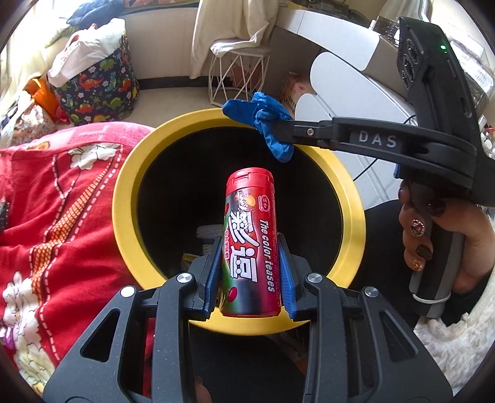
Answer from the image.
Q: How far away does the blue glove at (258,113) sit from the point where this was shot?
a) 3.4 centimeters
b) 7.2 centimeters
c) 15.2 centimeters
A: c
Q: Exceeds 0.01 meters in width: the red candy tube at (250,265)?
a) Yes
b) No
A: a
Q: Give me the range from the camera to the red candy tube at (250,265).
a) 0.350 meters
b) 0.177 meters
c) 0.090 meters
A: c
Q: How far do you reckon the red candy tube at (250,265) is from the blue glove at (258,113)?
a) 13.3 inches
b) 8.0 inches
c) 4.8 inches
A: c
